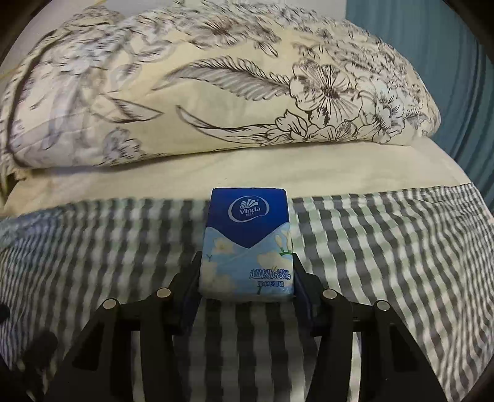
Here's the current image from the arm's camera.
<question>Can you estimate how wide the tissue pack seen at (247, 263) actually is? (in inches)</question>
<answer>1.9</answer>
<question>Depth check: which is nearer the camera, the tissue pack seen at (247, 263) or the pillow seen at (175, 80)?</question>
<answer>tissue pack</answer>
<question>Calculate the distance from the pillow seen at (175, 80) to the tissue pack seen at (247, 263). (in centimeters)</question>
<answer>16.8</answer>
